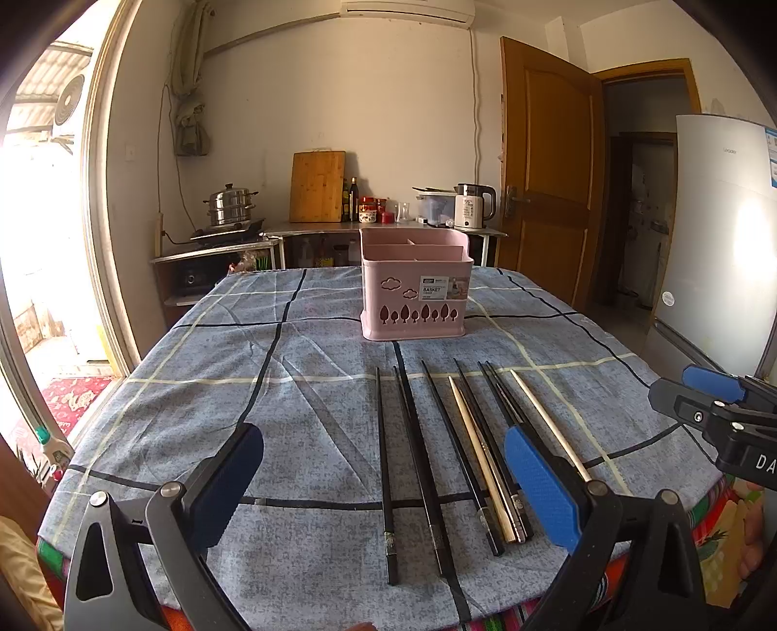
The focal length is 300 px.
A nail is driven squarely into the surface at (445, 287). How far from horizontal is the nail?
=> ~2 deg.
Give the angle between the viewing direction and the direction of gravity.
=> ~66 deg.
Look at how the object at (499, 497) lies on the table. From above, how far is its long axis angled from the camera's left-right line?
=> ~85 deg.
